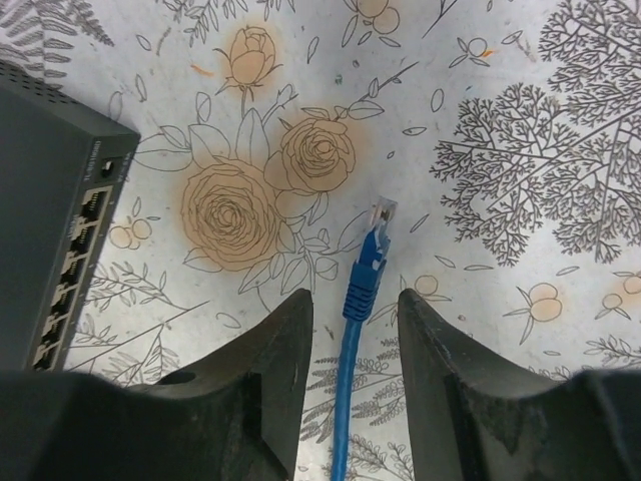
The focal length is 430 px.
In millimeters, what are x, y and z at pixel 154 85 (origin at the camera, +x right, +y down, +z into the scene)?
(-59, -56, 161)

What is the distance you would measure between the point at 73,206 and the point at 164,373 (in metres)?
0.081

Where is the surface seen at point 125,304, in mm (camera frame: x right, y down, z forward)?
(-81, 27, 188)

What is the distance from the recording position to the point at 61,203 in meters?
0.152

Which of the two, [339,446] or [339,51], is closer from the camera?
[339,51]

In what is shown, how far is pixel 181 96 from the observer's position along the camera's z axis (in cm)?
16.0

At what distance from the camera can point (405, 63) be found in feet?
0.461

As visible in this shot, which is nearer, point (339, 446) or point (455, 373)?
point (455, 373)

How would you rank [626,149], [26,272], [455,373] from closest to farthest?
[455,373]
[626,149]
[26,272]

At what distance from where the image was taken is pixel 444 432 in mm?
66

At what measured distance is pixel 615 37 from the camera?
12.5 cm

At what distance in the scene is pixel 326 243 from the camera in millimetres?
162

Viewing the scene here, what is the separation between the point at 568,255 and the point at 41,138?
18.0 centimetres

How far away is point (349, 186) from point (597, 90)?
0.282 ft

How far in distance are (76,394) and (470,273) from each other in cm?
13.8

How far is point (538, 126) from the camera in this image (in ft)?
0.446

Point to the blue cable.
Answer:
[344,401]

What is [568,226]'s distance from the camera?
14.1cm

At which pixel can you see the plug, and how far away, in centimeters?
[381, 222], 14.9 centimeters
